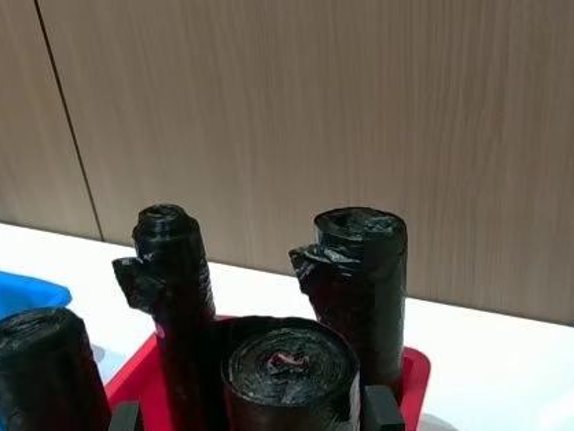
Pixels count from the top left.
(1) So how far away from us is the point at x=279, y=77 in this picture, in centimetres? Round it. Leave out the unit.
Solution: 46
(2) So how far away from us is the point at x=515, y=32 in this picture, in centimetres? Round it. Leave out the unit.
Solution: 38
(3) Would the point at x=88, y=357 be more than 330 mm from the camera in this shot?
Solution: No.
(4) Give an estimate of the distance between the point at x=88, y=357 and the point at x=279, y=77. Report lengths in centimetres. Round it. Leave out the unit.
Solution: 31
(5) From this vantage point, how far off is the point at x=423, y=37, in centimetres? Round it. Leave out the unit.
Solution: 40
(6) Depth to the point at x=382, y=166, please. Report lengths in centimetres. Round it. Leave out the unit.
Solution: 46
